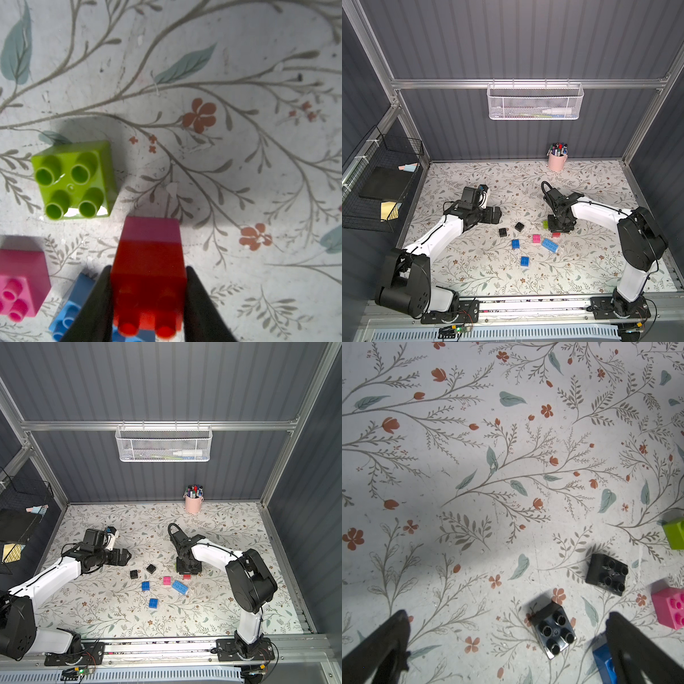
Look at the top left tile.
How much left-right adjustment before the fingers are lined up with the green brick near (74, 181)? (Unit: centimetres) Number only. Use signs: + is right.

-3.4

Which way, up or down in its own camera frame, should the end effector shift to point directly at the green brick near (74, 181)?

up

